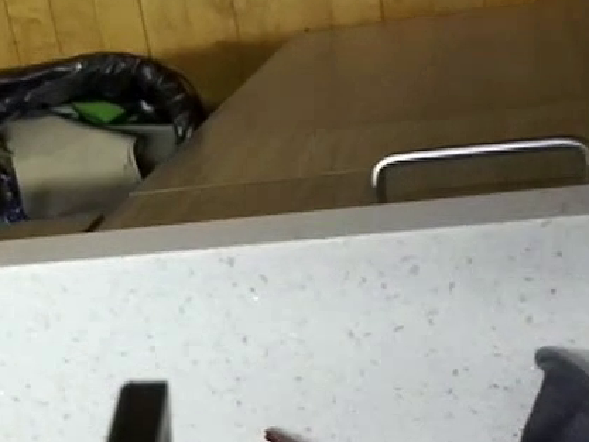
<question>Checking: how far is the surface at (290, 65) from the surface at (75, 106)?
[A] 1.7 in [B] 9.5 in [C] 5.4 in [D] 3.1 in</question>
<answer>B</answer>
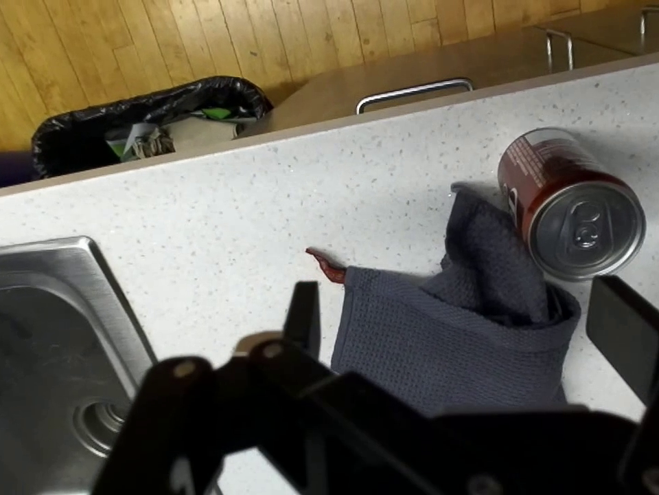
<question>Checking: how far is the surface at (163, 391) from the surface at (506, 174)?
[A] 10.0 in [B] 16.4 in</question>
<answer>A</answer>
